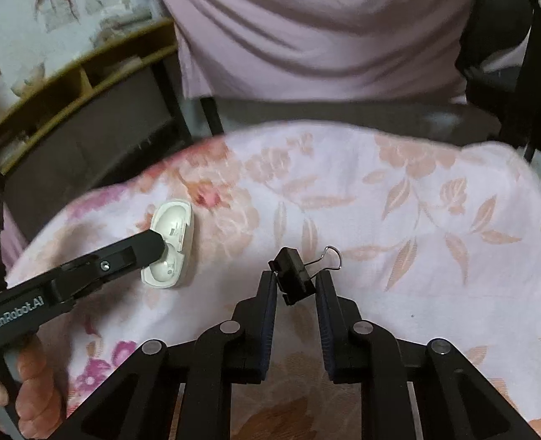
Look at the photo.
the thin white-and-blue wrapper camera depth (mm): Not found
camera-to-spot at (116, 172) distance (mm): 1102
black binder clip (x, y): (294, 284)
